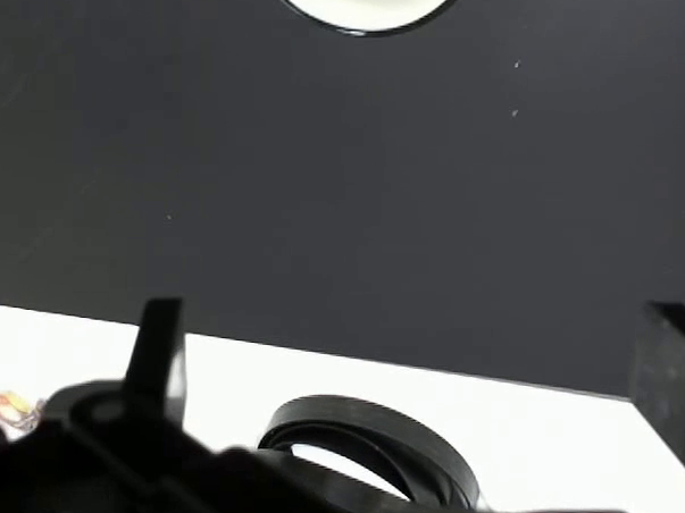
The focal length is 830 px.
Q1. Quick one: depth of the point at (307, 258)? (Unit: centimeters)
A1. Estimated at 57.6 centimeters.

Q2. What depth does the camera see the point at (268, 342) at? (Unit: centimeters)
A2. Its depth is about 66.0 centimeters.

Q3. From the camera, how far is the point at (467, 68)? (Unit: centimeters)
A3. About 43.5 centimeters from the camera.

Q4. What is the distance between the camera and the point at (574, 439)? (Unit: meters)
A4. Maybe 0.646 meters.

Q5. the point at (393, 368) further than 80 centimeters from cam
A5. no

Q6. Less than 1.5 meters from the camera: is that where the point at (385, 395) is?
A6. yes

